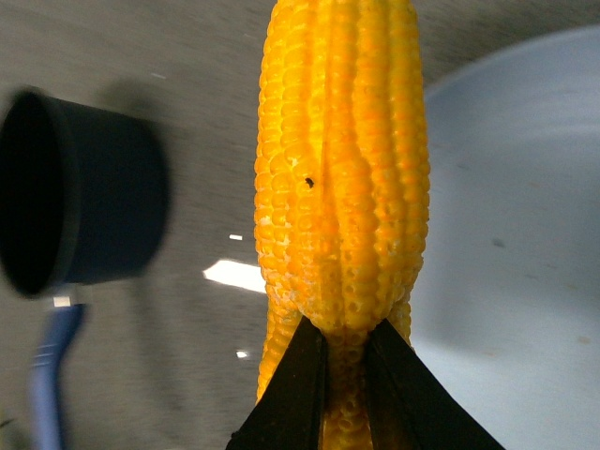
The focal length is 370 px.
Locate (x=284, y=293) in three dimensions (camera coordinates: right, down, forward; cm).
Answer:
(-0.4, 1.6, 9.2)

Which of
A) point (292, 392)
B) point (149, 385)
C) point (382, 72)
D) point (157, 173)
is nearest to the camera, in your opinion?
point (292, 392)

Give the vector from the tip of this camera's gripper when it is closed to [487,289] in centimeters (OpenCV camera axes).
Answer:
(8.7, 0.8, 8.7)

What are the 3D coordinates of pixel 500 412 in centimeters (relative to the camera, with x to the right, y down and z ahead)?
(10.0, 9.1, 18.5)

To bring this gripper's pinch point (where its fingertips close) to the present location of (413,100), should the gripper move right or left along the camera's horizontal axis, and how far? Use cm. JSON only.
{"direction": "right", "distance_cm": 2.0}

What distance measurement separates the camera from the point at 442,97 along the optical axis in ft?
0.623

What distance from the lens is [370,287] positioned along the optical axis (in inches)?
3.30

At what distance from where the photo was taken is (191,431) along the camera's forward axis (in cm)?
33.4

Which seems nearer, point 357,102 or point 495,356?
point 357,102

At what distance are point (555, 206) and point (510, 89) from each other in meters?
0.057

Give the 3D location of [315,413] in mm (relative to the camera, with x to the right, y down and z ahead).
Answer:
(3, 33, 66)

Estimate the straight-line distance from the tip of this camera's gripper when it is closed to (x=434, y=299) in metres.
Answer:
0.121

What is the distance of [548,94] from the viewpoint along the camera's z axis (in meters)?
0.160

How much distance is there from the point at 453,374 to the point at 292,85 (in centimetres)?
17.5

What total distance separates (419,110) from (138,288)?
0.352 metres

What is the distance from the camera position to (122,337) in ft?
1.288

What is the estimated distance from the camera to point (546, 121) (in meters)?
0.166

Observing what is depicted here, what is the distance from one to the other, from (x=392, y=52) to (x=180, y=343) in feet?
1.043

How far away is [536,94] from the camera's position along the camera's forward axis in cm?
16.2

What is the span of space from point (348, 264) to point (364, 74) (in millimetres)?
45

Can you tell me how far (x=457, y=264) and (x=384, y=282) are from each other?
0.416 feet

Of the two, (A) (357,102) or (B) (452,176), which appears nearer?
(A) (357,102)

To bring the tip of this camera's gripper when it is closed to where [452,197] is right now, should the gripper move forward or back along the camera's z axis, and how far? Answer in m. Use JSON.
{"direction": "forward", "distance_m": 0.092}

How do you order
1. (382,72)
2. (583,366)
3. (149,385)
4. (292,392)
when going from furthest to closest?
(149,385), (583,366), (382,72), (292,392)

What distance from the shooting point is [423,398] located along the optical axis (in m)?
0.067

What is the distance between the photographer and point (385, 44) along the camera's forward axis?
0.294 ft

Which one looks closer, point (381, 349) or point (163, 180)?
point (381, 349)
